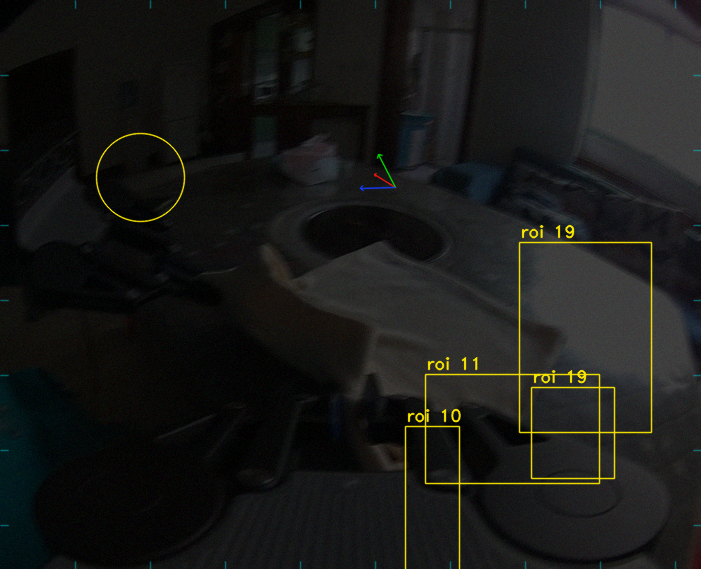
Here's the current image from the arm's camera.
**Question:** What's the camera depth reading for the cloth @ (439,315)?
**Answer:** 33.8 cm

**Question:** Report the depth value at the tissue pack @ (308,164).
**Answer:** 68.1 cm

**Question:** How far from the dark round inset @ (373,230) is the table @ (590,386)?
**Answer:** 40.0 cm

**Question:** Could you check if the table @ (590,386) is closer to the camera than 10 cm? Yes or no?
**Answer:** No

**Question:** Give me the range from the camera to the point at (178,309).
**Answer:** 32.9 cm

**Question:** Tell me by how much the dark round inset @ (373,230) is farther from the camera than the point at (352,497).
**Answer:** 47.7 cm

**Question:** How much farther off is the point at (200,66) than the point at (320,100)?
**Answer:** 72.8 cm

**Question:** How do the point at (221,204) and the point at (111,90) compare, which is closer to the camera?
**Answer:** The point at (221,204)

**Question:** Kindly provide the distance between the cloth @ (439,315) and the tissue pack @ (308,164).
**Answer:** 51.0 cm

